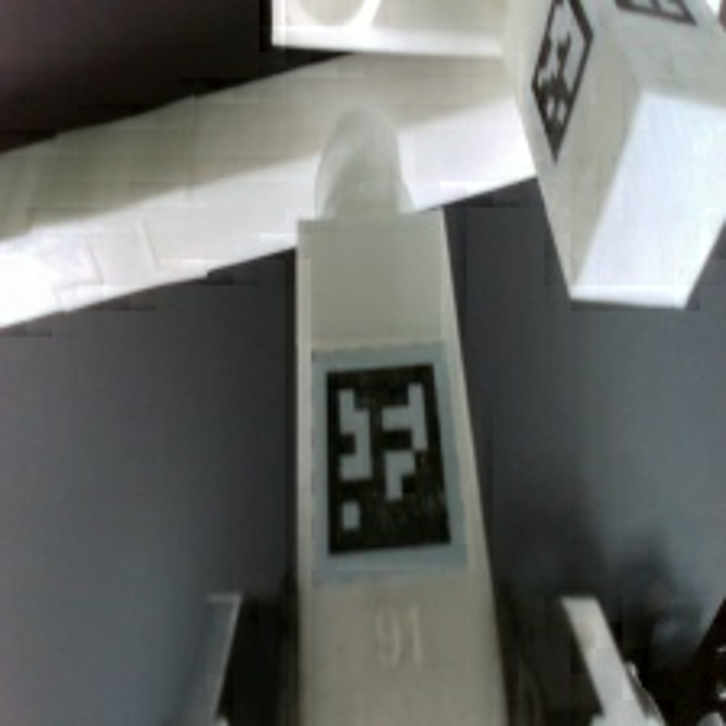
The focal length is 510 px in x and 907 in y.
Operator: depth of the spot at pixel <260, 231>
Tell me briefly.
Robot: That's 17.5 centimetres.
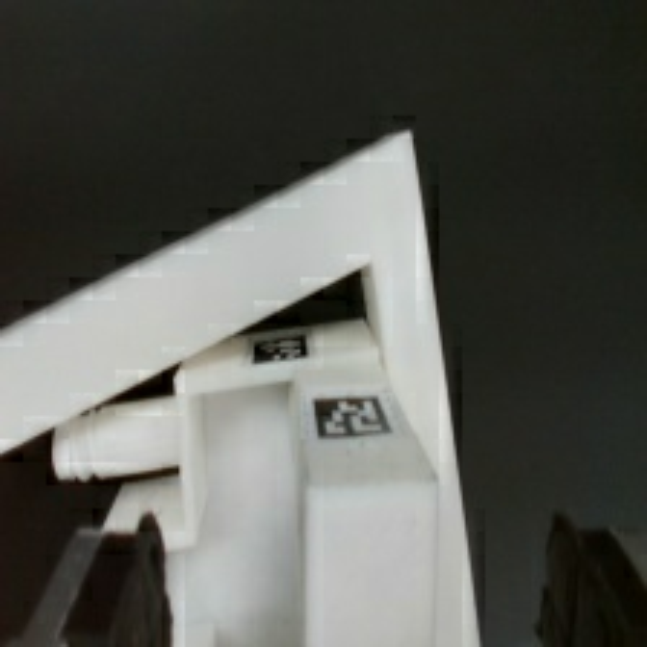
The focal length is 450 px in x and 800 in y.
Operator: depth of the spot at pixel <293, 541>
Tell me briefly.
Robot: That's 19.3 centimetres.
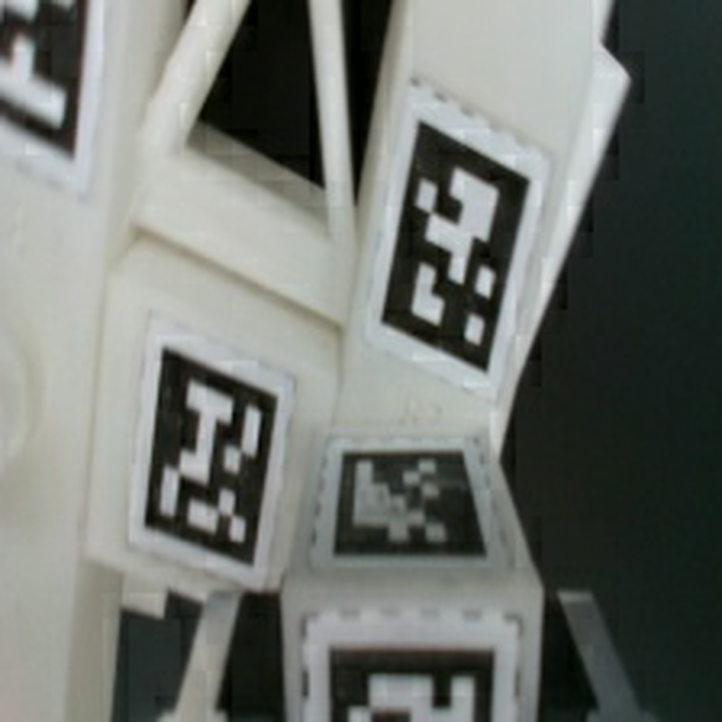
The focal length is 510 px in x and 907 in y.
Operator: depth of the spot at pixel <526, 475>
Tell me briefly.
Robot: That's 19.2 centimetres.
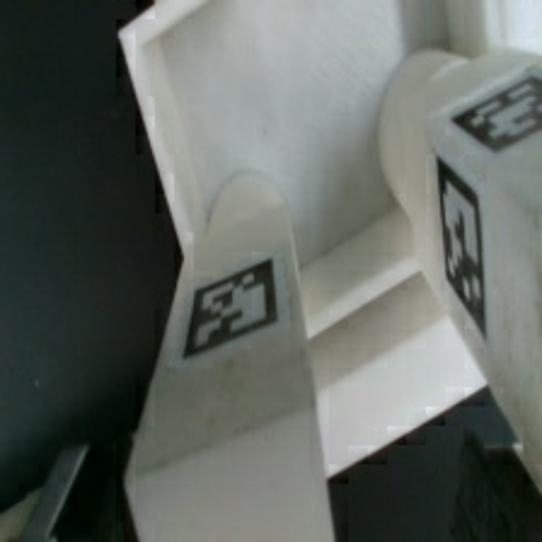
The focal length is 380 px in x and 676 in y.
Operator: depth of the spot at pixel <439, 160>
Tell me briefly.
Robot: That's 9.9 centimetres.
